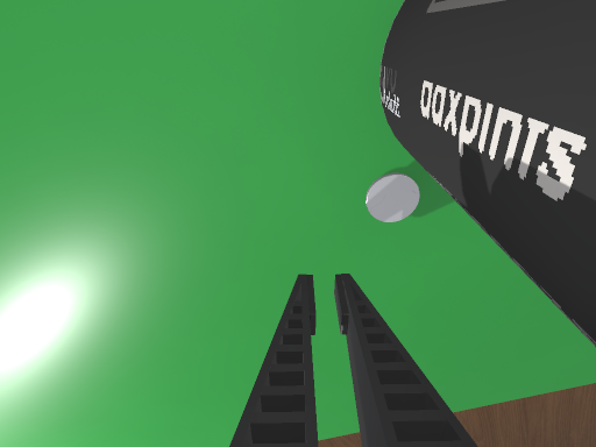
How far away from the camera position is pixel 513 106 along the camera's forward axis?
39mm

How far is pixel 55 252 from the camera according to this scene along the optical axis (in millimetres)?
138

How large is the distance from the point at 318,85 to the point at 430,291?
0.103m

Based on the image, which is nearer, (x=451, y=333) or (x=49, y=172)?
(x=49, y=172)

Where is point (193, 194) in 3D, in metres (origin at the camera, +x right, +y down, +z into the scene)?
(-0.040, -0.011, 0.125)

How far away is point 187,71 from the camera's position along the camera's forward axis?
0.103m

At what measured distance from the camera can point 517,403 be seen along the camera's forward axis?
1365 millimetres

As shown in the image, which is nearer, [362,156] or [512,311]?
[362,156]

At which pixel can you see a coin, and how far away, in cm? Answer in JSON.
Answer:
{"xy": [392, 197], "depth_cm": 12.4}

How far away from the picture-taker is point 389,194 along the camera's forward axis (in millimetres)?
123

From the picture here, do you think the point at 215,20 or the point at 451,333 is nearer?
the point at 215,20

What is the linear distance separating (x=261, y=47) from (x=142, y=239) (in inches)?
3.45

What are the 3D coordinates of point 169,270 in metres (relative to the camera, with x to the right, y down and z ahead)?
(-0.056, 0.021, 0.143)

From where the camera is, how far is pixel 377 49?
0.101 metres

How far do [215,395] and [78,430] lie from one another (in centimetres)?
9.8

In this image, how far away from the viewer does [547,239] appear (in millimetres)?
36

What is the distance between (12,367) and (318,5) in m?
0.227

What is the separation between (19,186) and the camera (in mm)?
123
